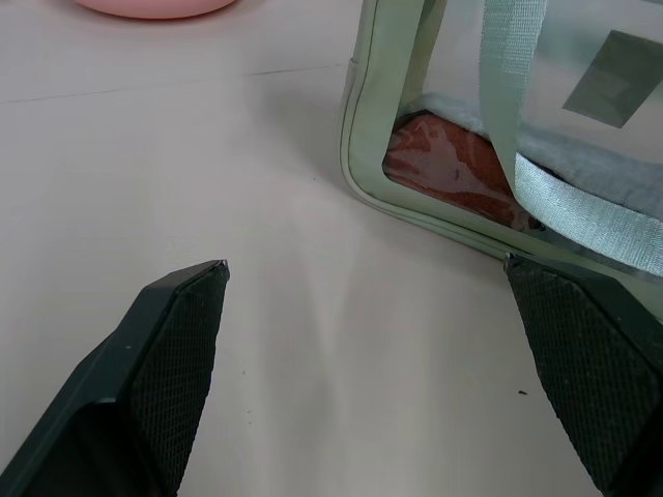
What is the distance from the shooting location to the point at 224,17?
0.37m

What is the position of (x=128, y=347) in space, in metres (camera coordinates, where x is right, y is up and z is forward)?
(-0.031, -0.015, 0.061)

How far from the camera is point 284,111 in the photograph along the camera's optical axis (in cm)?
28.3

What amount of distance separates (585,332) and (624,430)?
1.6 centimetres

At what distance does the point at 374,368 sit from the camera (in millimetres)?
169

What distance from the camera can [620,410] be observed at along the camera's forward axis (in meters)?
0.06

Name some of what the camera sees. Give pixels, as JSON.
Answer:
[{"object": "clear side panel", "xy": [488, 134]}]

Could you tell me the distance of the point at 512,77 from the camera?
14.3 centimetres

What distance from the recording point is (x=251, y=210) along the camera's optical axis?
21.9cm

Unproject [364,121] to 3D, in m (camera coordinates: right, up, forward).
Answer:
(0.015, 0.063, 0.203)

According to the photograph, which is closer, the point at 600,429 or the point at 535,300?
the point at 600,429

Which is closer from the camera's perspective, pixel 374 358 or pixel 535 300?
pixel 535 300

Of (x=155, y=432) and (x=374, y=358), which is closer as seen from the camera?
(x=155, y=432)

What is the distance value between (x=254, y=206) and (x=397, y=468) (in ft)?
0.47

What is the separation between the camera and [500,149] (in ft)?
0.53

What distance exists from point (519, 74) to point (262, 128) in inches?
6.72

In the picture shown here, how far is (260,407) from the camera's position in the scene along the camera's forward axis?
15.1 centimetres

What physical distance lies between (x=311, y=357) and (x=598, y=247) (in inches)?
4.99
